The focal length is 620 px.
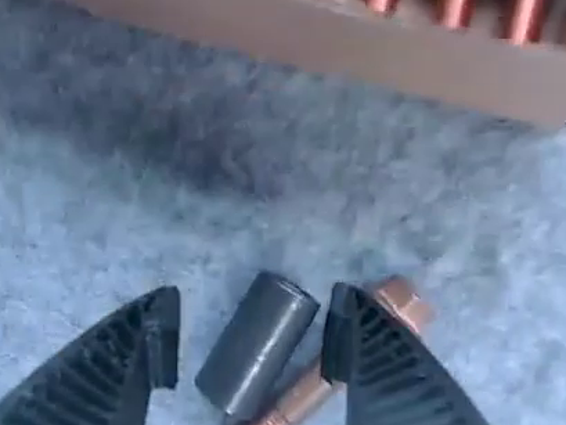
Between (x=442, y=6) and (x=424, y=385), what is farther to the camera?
(x=442, y=6)

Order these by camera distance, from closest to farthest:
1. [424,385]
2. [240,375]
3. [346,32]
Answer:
[424,385] < [346,32] < [240,375]

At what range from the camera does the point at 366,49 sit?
0.133 metres

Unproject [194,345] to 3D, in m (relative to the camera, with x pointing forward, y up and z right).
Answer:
(0.171, -0.036, -0.024)

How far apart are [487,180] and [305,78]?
2.21 inches

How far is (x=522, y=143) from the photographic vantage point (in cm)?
16.5

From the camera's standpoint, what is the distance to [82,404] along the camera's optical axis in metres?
0.094

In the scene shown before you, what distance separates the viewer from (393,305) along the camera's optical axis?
15.2 centimetres

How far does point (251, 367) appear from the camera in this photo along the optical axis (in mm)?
156

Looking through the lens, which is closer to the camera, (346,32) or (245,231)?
(346,32)

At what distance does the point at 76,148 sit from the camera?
17.8cm

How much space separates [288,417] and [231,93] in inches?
3.46

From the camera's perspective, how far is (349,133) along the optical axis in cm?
17.0

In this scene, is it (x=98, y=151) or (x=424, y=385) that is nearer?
(x=424, y=385)

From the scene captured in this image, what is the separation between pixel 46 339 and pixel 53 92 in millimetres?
71

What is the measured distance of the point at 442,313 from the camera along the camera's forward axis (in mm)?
165

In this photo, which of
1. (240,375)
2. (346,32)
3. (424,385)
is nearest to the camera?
(424,385)

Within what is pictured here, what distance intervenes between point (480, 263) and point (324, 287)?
4.1 cm

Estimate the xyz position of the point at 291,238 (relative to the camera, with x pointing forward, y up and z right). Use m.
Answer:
(0.170, -0.007, 0.002)

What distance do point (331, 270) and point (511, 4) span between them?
3.22 inches

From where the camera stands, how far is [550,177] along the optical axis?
0.164m

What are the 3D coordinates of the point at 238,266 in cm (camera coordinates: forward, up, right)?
(17.2, -1.5, -1.2)
